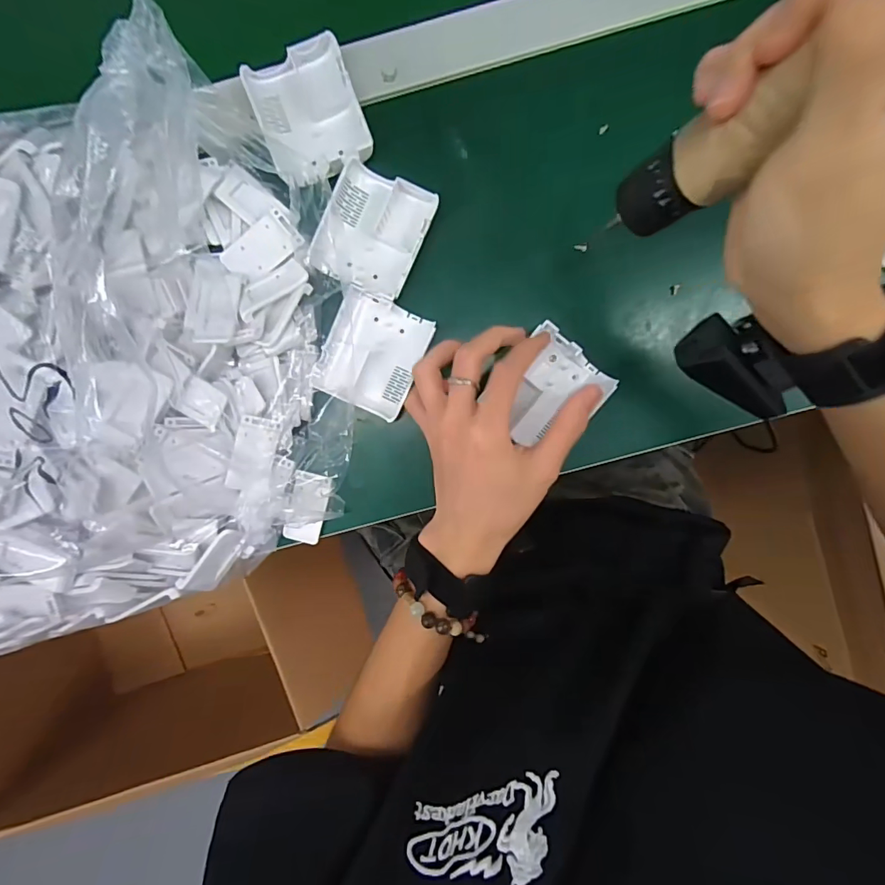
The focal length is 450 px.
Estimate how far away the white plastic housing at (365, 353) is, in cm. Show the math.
Edges: (392, 302), (350, 404)
Actual span ≈ 8.1 cm
Apparent span = √((392 - 350)² + (404 - 302)²) = 110 px
Depth = focal length × actual span / apparent span = 450 × 8.1 / 110 = 33.1 cm
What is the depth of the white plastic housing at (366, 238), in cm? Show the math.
Edges: (399, 178), (353, 285)
Actual span ≈ 8.4 cm
Apparent span = √((399 - 353)² + (285 - 178)²) = 116 px
Depth = focal length × actual span / apparent span = 450 × 8.4 / 116 = 32.6 cm
